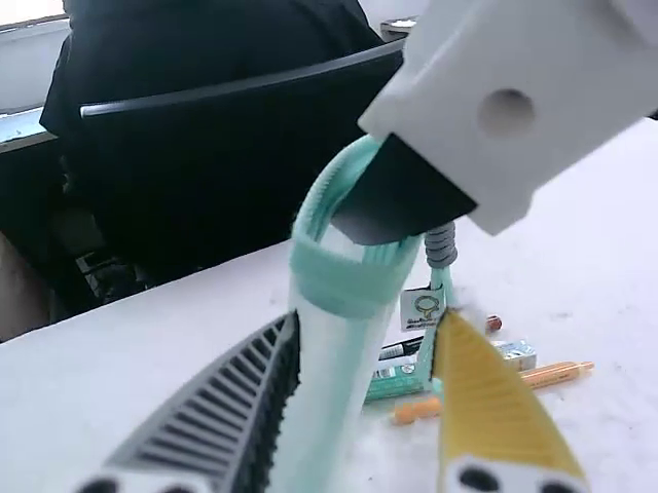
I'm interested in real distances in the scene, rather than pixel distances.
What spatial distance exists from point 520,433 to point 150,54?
0.679 m

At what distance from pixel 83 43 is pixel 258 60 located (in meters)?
0.239

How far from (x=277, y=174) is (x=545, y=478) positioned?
0.516m

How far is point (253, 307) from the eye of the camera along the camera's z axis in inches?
17.64

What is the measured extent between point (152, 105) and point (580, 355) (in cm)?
42.3

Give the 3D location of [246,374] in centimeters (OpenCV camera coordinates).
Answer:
(-1.8, 3.0, 10.4)

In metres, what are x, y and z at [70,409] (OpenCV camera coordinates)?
(-0.214, 0.140, 0.387)

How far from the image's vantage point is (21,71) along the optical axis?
5.505ft

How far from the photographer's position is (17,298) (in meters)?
1.200

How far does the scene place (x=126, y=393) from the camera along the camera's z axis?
15.23 inches

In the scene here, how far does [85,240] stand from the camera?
4.855ft

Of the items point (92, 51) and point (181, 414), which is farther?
point (92, 51)

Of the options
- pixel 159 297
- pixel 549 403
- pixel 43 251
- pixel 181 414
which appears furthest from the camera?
pixel 43 251

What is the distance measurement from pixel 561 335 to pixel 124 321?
40.2 cm

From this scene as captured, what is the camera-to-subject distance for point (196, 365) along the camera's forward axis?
39.6 centimetres

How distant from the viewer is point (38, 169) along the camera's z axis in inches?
53.22

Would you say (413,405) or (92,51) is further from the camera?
(92,51)

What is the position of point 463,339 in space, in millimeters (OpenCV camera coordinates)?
(35, 25, 120)

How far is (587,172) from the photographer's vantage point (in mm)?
529

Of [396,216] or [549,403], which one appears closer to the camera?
[396,216]

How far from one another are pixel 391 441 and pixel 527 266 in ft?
0.683

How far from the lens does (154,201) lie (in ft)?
1.834

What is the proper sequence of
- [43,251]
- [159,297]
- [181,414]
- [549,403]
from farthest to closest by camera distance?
1. [43,251]
2. [159,297]
3. [549,403]
4. [181,414]
